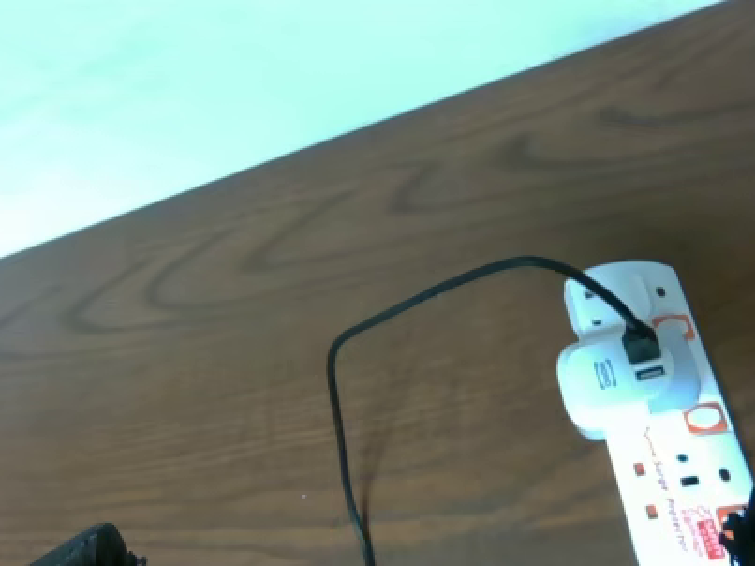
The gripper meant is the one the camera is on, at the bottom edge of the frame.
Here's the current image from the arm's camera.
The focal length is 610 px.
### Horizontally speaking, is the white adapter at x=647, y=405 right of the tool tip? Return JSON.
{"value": true}

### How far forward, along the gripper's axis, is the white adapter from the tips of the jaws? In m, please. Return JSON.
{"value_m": 0.193}

